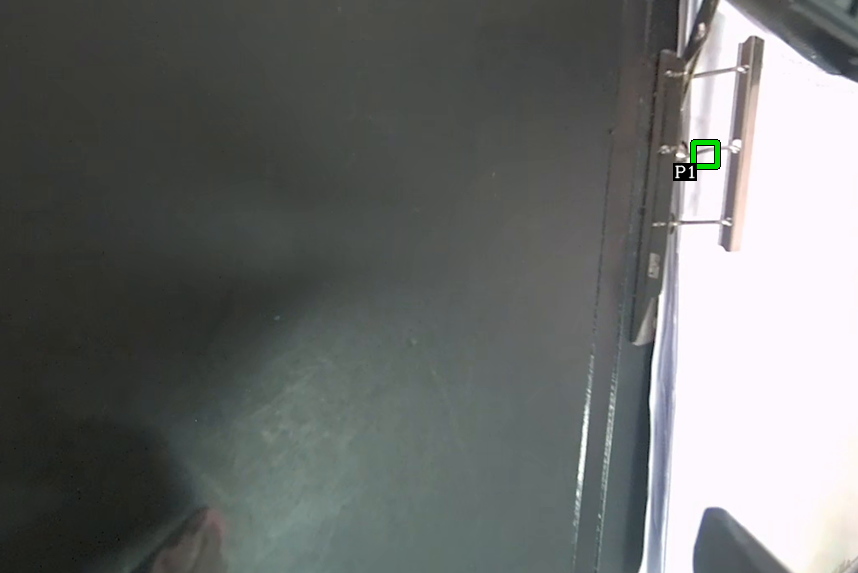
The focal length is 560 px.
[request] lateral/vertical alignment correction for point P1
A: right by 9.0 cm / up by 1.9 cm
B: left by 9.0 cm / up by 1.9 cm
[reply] A
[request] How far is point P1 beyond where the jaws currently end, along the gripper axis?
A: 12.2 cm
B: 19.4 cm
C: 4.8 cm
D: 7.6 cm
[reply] A
